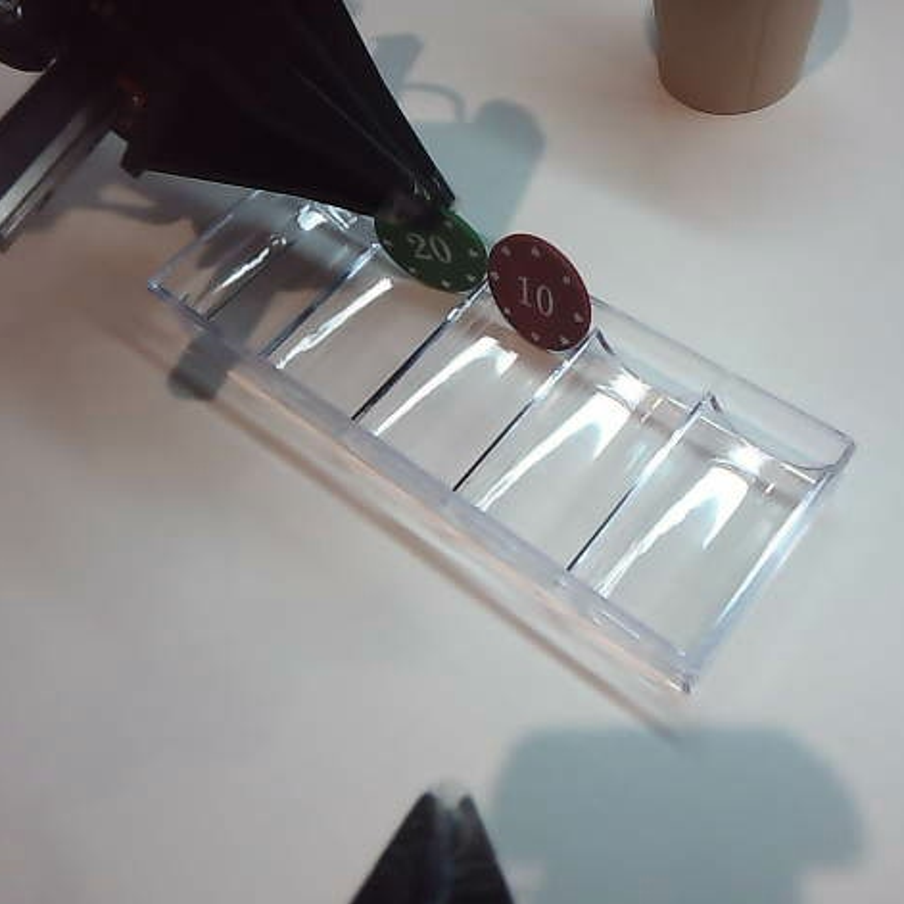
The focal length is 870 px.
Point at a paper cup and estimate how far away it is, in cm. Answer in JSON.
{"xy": [736, 50], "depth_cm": 28.9}
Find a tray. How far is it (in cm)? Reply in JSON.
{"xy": [747, 559], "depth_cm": 23.8}
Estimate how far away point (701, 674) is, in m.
0.225
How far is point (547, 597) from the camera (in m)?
0.239
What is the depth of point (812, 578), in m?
0.234
